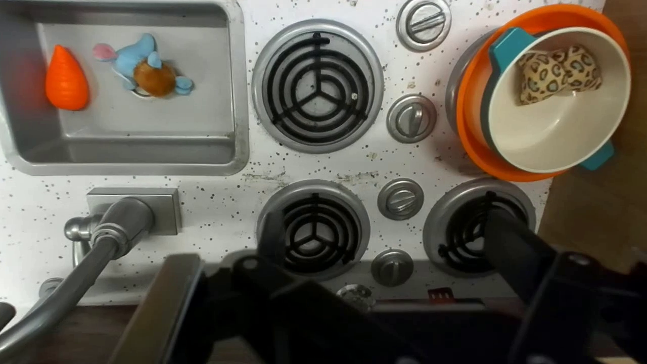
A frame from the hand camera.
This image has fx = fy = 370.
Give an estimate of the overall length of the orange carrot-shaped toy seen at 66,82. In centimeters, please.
Around 6.1 centimeters long.
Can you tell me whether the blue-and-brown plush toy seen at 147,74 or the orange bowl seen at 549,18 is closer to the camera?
The orange bowl is nearer the lens.
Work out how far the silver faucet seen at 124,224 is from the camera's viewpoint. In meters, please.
Looks like 0.365 meters.
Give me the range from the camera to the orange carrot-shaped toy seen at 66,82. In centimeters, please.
Approximately 41.5 centimeters.
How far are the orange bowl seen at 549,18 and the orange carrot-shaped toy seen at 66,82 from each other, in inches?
Around 19.3 inches, point to point.
